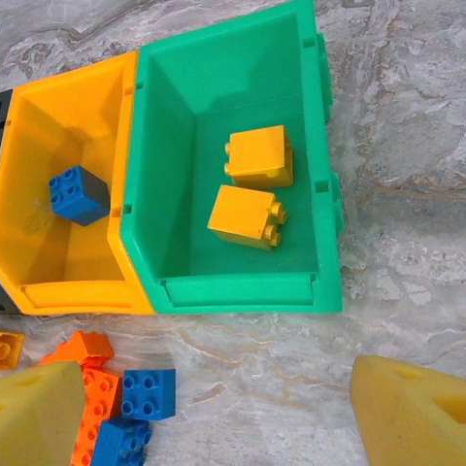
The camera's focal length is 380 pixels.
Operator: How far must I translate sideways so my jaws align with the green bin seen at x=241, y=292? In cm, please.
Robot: Right by 1.6 centimetres.
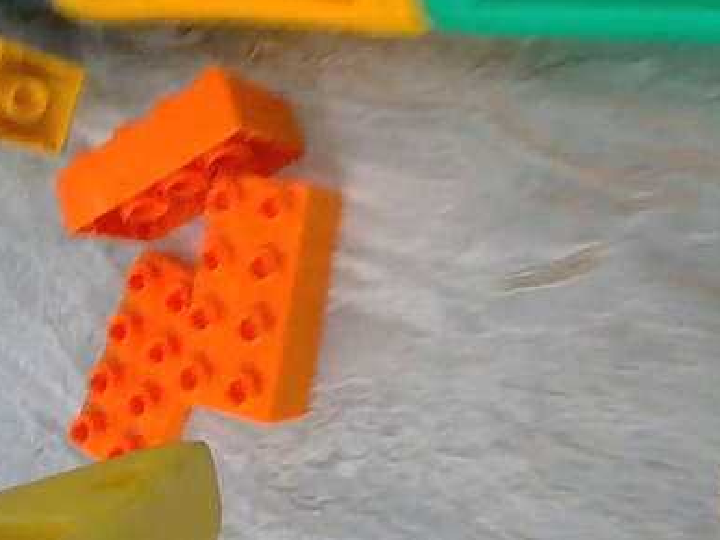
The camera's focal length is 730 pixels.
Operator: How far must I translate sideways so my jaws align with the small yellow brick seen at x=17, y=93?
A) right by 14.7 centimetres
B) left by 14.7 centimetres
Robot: B) left by 14.7 centimetres
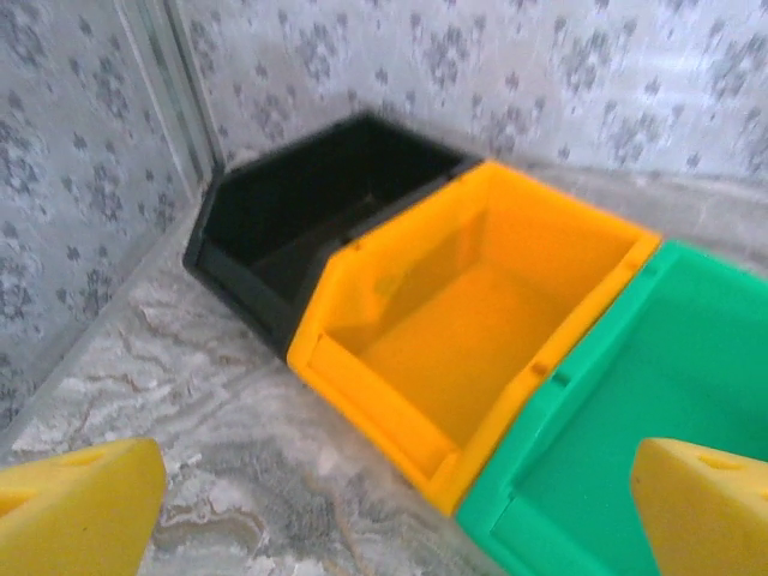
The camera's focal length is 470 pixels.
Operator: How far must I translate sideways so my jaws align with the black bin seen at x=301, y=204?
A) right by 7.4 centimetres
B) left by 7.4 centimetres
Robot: B) left by 7.4 centimetres
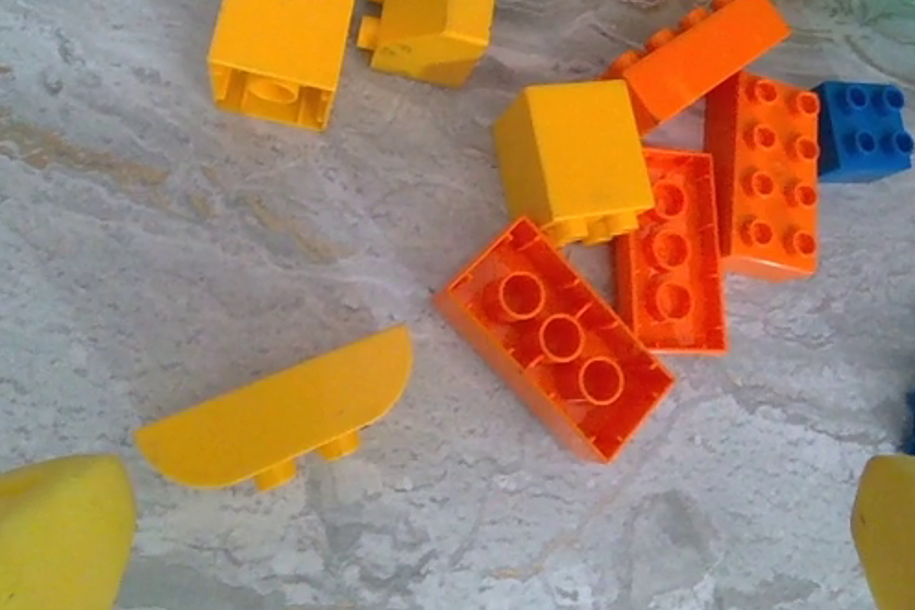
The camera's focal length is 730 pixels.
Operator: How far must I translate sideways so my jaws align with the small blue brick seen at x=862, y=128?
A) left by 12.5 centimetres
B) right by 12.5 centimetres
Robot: B) right by 12.5 centimetres
